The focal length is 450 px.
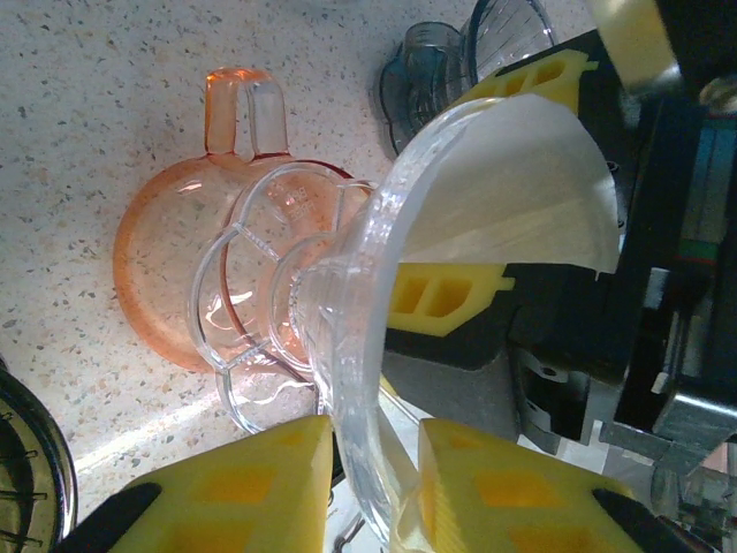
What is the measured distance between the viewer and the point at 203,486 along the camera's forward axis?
0.064m

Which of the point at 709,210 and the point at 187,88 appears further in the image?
the point at 187,88

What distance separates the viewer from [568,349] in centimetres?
7.6

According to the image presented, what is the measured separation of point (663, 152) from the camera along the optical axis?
0.305ft

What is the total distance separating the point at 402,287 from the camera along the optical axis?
0.371 ft

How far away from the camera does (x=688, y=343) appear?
0.075 meters

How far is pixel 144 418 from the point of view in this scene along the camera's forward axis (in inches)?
8.06

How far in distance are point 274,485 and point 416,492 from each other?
3.3 cm

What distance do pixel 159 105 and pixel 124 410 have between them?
14.0cm

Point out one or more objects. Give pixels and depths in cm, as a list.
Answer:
- dripper (375, 266): 7.6 cm

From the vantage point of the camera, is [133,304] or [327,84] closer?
[133,304]

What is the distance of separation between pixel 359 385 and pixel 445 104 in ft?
0.729

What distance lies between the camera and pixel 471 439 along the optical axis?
7.8 centimetres

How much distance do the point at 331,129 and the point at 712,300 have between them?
0.749 ft

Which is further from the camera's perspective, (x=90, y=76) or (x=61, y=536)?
(x=90, y=76)

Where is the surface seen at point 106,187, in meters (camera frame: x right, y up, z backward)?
(-0.113, 0.038, -0.192)

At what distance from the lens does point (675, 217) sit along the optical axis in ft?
0.275

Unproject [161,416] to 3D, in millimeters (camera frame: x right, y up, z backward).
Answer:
(-97, -66, -210)
